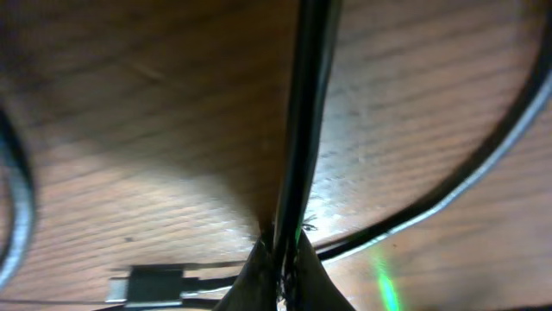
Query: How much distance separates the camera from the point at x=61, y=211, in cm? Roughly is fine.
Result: around 7 centimeters
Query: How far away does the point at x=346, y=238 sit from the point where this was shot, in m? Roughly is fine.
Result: around 0.10 meters
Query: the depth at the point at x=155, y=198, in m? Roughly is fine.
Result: around 0.07 meters
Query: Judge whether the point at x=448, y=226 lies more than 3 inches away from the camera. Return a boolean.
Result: true
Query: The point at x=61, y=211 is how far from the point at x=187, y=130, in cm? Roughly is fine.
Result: around 5 centimeters
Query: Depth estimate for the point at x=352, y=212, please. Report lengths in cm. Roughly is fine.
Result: around 9 centimeters
